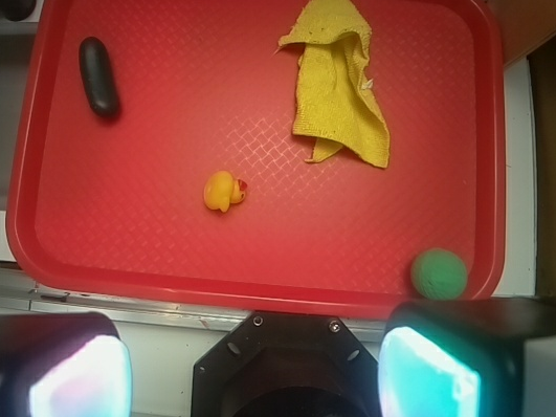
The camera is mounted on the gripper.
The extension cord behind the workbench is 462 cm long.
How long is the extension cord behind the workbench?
The extension cord is 462 cm long.

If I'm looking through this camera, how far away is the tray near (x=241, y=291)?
I'd estimate 28.7 cm.

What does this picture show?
It shows a red tray seen from above, holding a yellow cloth, a small toy duck, a green ball and a dark elongated object, with a gripper at the bottom edge.

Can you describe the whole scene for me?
A red tray with rounded corners fills most of the view, with a crumpled yellow cloth near the top and a dark, elongated object at the upper left. A little yellow-orange toy duck sits near the middle, and a green ball rests at the lower right. Black gripper parts with bright, pale fingertips reach in along the bottom.

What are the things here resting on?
A red textured tray

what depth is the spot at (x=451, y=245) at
Close to 31.1 cm.

